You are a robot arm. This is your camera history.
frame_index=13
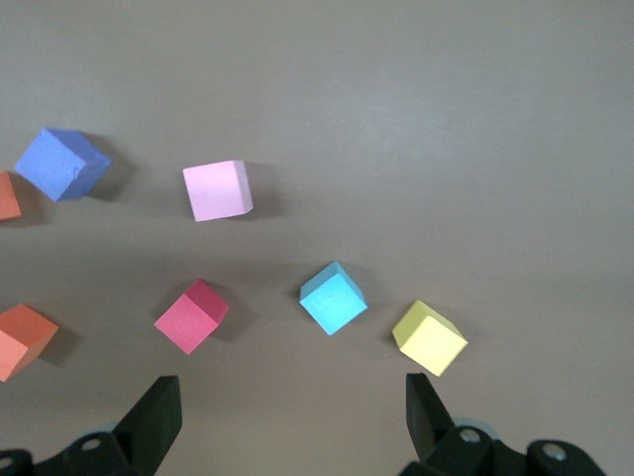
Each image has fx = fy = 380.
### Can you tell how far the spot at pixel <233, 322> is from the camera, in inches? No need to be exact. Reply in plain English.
Roughly 21 inches from the viewpoint.

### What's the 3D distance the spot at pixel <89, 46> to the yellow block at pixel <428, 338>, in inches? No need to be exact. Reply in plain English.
roughly 22 inches

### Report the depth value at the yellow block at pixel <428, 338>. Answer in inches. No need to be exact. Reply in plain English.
About 19 inches from the camera.

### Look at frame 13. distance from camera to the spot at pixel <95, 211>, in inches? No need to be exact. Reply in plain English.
Estimated at 20 inches.

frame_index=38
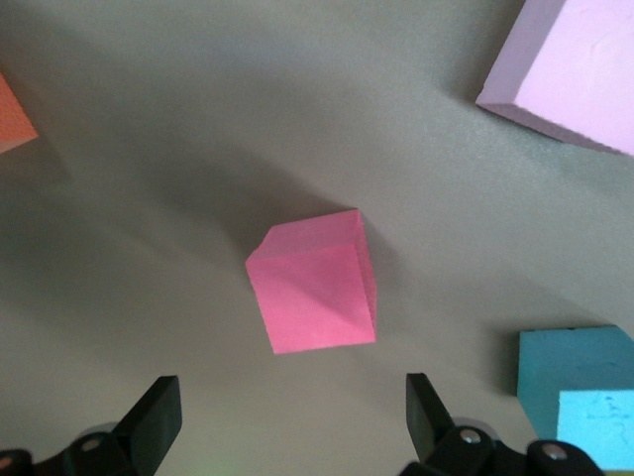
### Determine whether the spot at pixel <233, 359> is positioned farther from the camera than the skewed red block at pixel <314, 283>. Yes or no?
Yes

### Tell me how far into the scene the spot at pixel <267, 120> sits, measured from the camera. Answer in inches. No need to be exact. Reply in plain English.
About 9 inches from the camera.

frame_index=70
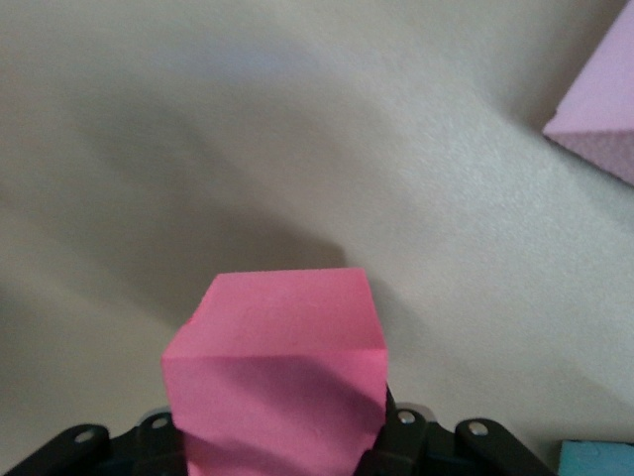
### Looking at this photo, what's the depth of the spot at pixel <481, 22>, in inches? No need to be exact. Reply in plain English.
Maybe 6 inches.

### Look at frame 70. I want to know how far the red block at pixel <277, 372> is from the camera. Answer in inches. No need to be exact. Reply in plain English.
Somewhere near 4 inches.

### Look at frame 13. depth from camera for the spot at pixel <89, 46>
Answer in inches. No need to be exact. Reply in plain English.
Estimated at 18 inches.

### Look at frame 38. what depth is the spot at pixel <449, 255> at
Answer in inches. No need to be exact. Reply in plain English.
10 inches.

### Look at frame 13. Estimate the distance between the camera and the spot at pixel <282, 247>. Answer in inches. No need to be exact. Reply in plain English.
20 inches.

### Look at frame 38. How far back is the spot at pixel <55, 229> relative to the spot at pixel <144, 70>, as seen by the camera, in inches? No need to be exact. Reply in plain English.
2 inches more distance.

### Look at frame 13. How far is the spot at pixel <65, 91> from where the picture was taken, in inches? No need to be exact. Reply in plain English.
Roughly 19 inches.

